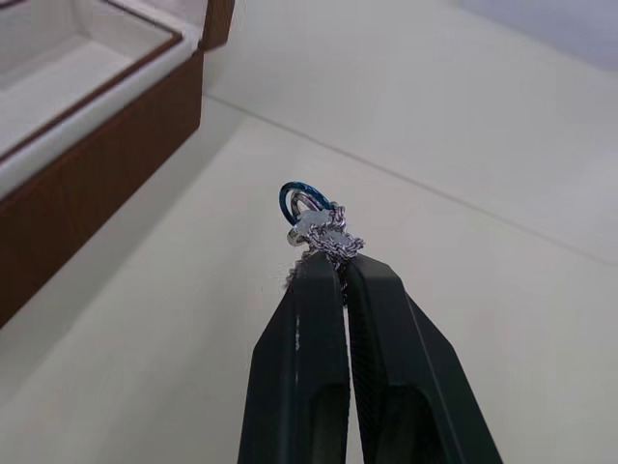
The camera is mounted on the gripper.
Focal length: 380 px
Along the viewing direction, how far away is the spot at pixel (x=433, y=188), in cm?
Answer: 26 cm
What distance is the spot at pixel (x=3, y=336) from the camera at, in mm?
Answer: 142 mm
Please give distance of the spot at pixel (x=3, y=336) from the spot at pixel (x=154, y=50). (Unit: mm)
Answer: 138 mm
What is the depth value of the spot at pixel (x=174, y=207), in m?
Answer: 0.20 m
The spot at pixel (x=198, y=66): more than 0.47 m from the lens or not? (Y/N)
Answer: N
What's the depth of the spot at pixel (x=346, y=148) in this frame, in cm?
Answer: 27 cm
